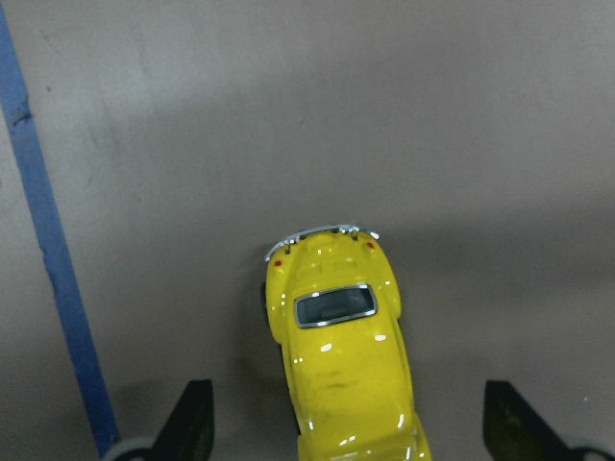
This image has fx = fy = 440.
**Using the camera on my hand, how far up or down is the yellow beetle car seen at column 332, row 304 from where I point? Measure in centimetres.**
up by 3.6 cm

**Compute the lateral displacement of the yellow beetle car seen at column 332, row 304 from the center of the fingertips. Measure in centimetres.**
left by 0.5 cm

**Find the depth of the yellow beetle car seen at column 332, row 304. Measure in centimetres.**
about 14.2 cm

